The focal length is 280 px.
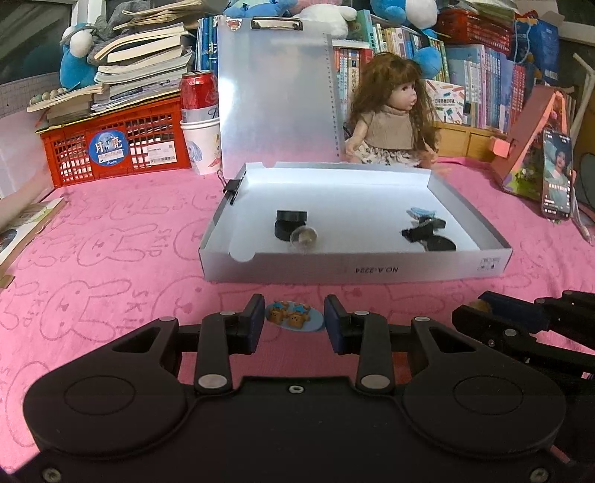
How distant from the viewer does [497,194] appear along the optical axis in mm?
434

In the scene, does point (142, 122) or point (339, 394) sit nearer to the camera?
point (339, 394)

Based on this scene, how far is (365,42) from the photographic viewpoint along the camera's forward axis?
46.0cm

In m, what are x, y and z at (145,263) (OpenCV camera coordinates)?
(-0.154, 0.030, 0.255)

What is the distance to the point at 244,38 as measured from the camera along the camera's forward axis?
417 mm

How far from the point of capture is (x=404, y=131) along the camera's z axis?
471mm

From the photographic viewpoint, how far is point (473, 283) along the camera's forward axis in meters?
0.231

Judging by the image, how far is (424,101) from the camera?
455 millimetres

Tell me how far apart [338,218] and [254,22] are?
0.400 m

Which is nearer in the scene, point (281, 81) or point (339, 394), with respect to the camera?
point (339, 394)

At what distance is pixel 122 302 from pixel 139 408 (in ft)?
0.674

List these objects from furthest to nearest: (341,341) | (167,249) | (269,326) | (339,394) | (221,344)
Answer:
(167,249) > (269,326) > (341,341) > (221,344) > (339,394)

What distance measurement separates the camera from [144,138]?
1.548 feet

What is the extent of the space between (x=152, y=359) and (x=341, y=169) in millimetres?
390

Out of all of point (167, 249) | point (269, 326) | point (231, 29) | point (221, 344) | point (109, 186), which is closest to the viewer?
point (221, 344)

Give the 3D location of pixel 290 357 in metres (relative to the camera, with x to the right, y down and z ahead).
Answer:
(-0.004, 0.084, 0.177)

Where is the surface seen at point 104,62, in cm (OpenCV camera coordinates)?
(-37.9, -33.9, 37.0)

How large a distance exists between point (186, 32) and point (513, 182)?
684 mm

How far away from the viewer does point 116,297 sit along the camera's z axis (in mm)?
214

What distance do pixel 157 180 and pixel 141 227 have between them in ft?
0.569

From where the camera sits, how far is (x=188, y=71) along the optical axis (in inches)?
16.52

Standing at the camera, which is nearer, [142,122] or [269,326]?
[269,326]

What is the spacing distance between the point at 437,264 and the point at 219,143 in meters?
0.399
